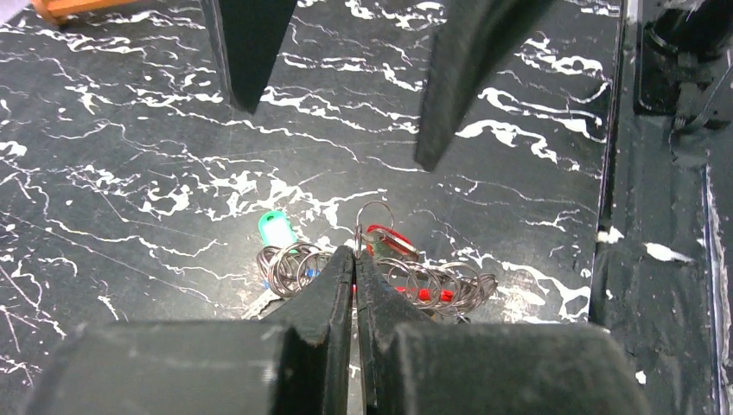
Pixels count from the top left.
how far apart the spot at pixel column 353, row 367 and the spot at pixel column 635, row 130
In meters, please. 0.300 meters
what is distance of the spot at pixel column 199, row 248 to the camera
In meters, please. 0.288 meters
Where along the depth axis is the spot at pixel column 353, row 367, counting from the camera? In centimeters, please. 23.7 centimeters
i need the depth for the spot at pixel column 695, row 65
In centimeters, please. 33.0 centimeters
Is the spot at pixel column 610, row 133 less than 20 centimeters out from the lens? no
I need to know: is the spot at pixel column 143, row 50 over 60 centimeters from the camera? no
